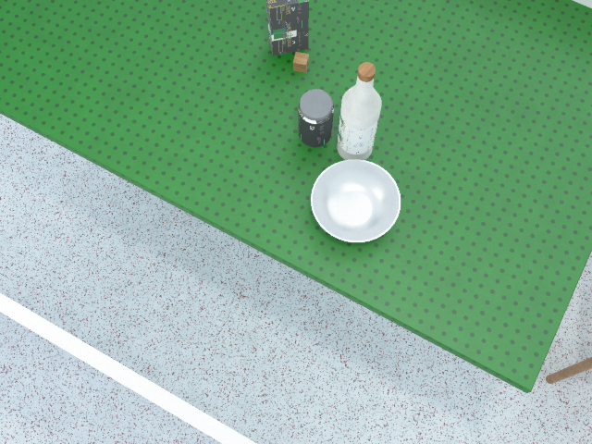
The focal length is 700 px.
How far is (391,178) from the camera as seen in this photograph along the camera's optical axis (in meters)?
1.420

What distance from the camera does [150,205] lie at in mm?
2449

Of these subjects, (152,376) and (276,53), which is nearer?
(276,53)

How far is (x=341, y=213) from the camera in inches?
56.85

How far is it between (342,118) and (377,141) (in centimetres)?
17.6

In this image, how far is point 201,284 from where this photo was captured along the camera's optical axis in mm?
2349

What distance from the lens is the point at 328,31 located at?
1603 mm

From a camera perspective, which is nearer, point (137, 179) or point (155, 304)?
point (137, 179)

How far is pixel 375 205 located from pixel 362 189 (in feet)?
0.149

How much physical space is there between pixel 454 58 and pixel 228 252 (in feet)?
3.640

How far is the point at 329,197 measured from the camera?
145.1cm

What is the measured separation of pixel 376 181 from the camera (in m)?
1.449

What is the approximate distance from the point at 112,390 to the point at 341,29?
1354mm

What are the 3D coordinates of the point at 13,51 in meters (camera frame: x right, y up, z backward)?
(-0.644, 0.389, -1.592)

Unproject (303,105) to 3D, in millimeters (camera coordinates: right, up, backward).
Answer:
(16, 231, -1388)

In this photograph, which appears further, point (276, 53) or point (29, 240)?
point (29, 240)

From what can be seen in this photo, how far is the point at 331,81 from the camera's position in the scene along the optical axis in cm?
155.7
